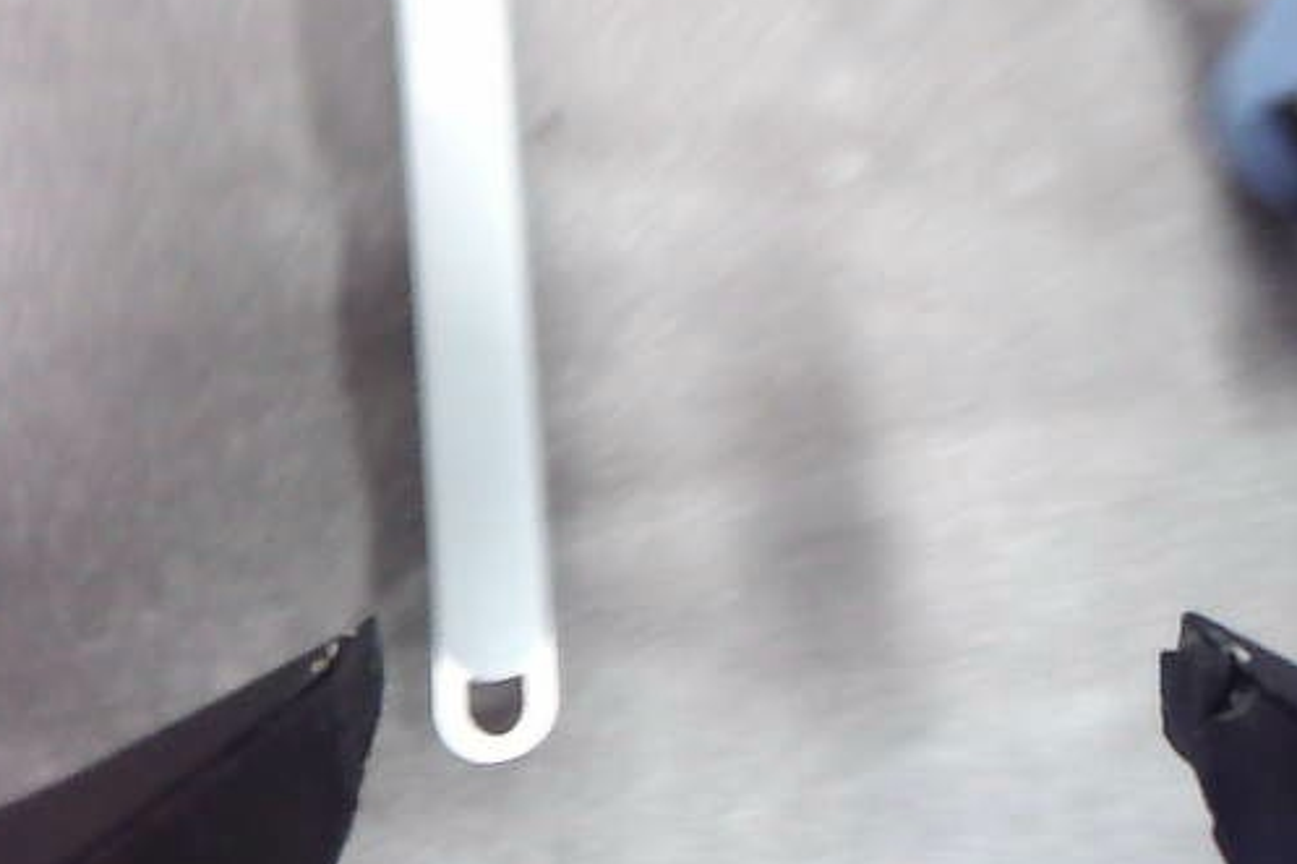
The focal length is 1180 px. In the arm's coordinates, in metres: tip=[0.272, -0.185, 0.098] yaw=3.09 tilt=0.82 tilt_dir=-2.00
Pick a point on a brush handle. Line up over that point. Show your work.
Brush handle: pixel (476, 314)
Where the gripper would land: (594, 750)
Error right in the picture ≈ -0.031 m
Error up in the picture ≈ 0.073 m
Picture right, in the arm's axes = (cos(yaw), sin(yaw)) = (cos(3.09), sin(3.09)) = (-0.999, 0.052)
Picture up, in the arm's axes = (-sin(yaw), cos(yaw)) = (-0.052, -0.999)
Move = error right × picture right + error up × picture up = -0.031 × (-0.999, 0.052) + 0.073 × (-0.052, -0.999) = (0.027, -0.075) m
Target = tip + move = (0.272, -0.185) + (0.027, -0.075) = (0.299, -0.260) m
Length of the move = √(0.027² + (-0.075)²) = 0.080 m
Lined up to begin with (within 0.02 m)? 0.080 ≥ 0.02, so no
